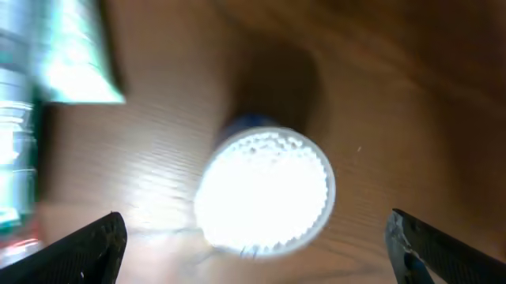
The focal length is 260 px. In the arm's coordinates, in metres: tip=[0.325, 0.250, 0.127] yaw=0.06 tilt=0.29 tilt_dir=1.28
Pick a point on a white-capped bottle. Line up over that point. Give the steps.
White-capped bottle: at (265, 193)
Going straight down, the gripper lands at: (241, 186)
Error right in the image ~ 0.013 m
Error up in the image ~ -0.004 m
Image right, in the arm's axes = (cos(yaw), sin(yaw)) = (cos(0.06), sin(0.06)) = (0.998, 0.060)
Image up, in the arm's axes = (-sin(yaw), cos(yaw)) = (-0.060, 0.998)
Move = error right * image right + error up * image up = 0.013 * (0.998, 0.060) + (-0.004) * (-0.060, 0.998) = (0.013, -0.003) m
Target = tip + move = (0.325, 0.250) + (0.013, -0.003) = (0.338, 0.247) m
Length of the move = sqrt(0.013**2 + (-0.003)**2) = 0.013 m
Lined up before moving (within 0.02 m)? 0.013 < 0.02, so yes
